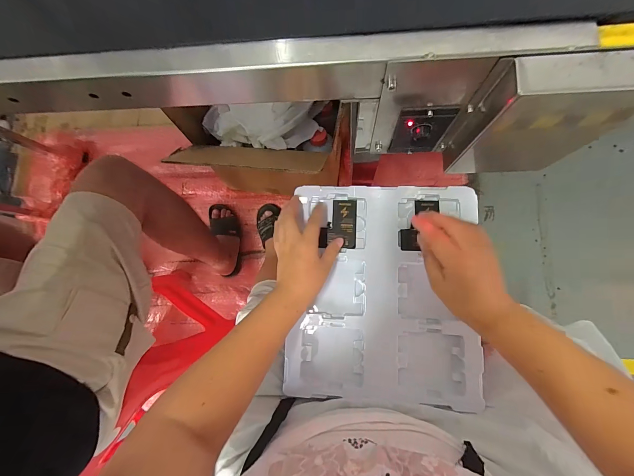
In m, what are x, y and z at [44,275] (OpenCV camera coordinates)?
(-0.396, 0.054, 0.407)

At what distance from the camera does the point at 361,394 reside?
1.306ft

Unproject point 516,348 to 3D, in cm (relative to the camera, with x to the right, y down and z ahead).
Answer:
(18.5, 10.3, 26.1)

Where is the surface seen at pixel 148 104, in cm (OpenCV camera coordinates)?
(-36.0, -28.4, 59.7)

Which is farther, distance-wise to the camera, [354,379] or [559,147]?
[559,147]

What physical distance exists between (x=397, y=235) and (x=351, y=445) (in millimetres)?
274

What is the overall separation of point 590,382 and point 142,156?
4.048ft

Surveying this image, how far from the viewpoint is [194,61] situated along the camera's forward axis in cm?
59.4

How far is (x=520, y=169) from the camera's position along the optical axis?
96.9 centimetres

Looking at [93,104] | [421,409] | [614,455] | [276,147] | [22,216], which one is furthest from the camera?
[22,216]

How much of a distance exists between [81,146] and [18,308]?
86.5 cm

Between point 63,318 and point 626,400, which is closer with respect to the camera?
point 626,400

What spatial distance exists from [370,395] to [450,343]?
13.6 cm

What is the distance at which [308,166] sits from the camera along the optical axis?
77.2cm

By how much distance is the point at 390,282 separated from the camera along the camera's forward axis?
41.9 centimetres

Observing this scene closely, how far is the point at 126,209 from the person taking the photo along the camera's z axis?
515mm

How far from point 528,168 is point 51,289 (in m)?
1.278

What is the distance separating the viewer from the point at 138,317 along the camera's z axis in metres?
0.489

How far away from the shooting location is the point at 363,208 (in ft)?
1.452

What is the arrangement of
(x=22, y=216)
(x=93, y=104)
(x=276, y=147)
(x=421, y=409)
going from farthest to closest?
(x=22, y=216) → (x=276, y=147) → (x=93, y=104) → (x=421, y=409)

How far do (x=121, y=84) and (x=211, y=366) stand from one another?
0.566 meters

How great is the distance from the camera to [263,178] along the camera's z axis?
826 millimetres
